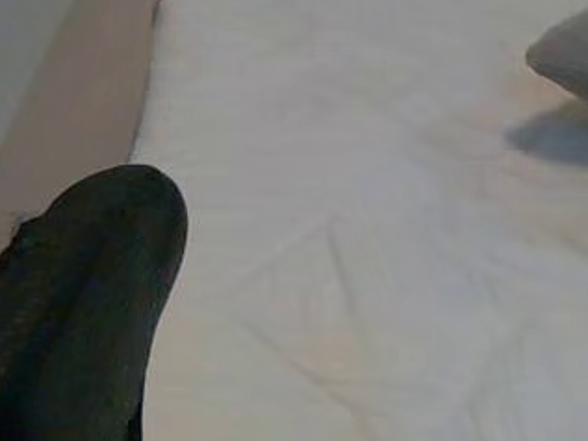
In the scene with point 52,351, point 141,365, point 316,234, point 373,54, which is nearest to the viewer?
point 52,351

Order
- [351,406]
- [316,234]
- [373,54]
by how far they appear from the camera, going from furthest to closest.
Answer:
[373,54] > [316,234] > [351,406]

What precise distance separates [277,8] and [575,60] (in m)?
0.286

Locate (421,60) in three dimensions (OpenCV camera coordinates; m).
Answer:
(0.094, -0.117, 0.546)

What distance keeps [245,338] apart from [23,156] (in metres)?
0.137

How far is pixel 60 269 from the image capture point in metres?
0.075

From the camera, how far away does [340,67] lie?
0.541 metres

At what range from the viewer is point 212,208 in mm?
427

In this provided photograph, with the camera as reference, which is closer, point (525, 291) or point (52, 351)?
point (52, 351)

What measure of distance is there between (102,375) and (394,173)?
0.378 metres

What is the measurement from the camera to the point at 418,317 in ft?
1.182

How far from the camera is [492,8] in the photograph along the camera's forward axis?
0.608 meters

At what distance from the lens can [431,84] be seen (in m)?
0.520

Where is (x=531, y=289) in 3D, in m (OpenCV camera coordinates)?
(0.117, 0.035, 0.370)

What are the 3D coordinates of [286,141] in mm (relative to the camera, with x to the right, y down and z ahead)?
(-4, -48, 474)

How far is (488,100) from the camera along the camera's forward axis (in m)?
0.500

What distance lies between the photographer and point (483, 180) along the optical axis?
1.428ft

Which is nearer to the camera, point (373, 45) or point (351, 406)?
point (351, 406)

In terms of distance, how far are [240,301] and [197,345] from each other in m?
0.032

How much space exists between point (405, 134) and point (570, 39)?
4.57 inches

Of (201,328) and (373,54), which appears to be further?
(373,54)

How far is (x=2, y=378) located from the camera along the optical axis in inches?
2.50

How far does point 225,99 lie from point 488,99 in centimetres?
17.8
